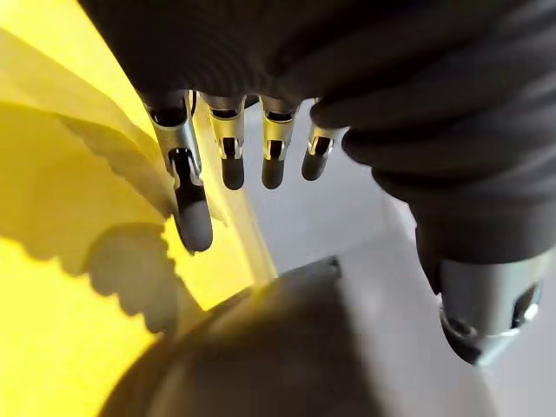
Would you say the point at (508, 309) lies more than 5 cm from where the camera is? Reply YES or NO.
YES.
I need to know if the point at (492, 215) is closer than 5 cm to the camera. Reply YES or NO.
NO.
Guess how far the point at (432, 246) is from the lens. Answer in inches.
About 3.6 in.
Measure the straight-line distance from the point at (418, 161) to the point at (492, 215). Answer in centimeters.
About 2.7 cm.
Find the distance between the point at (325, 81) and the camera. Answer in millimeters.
About 60 mm.
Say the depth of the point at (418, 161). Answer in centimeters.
About 6.4 cm.
